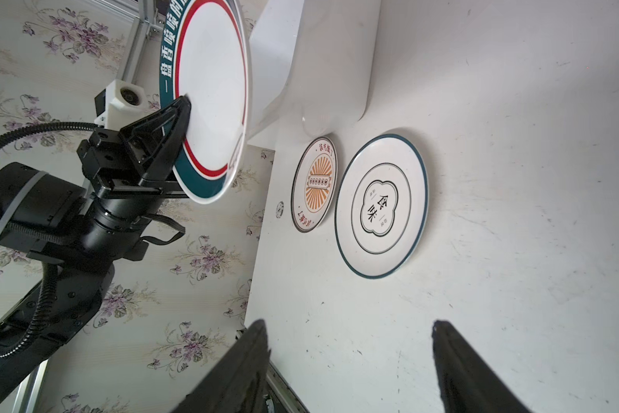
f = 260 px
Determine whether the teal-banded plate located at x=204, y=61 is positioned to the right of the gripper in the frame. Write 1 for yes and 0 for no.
0

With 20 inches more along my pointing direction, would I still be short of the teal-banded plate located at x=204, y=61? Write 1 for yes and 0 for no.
0

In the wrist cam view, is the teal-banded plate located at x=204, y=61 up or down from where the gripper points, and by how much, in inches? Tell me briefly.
2.9 inches up relative to the gripper axis.

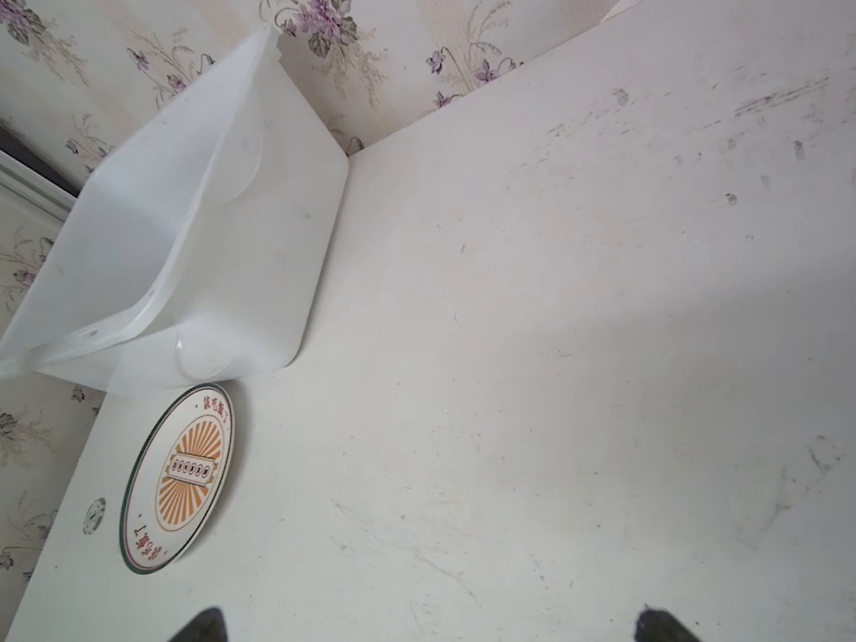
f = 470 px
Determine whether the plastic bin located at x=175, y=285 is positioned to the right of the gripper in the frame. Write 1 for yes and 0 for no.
0

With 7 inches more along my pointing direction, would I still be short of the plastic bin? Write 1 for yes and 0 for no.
1

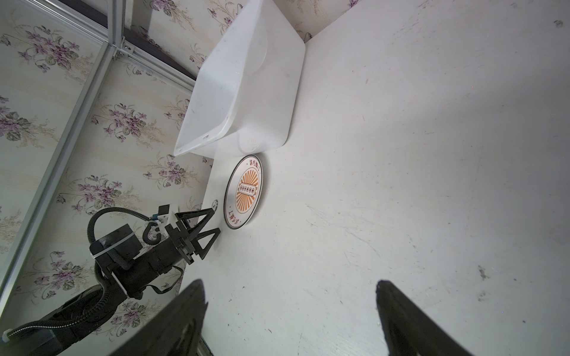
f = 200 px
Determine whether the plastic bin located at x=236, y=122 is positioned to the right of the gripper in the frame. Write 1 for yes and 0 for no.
0

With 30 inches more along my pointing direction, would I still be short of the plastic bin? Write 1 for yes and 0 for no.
0

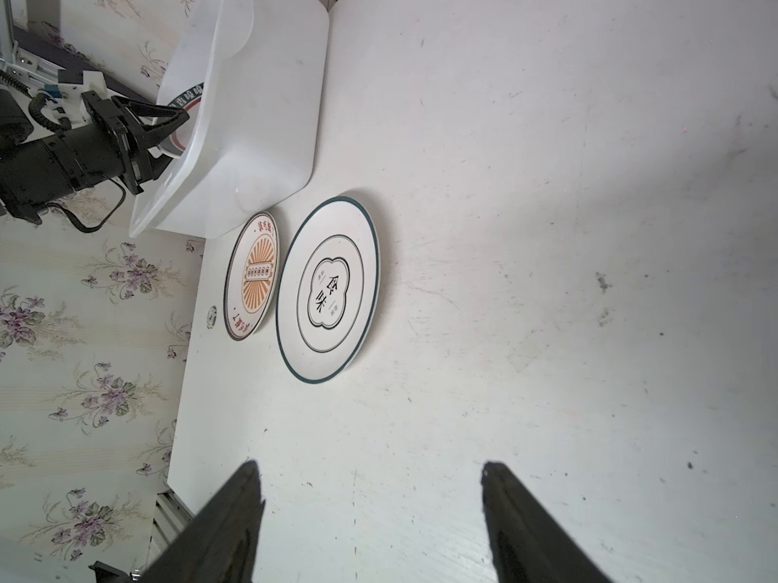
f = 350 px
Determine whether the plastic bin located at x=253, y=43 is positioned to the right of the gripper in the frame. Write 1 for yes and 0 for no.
0

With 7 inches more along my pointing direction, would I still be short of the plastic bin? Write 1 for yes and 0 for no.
1

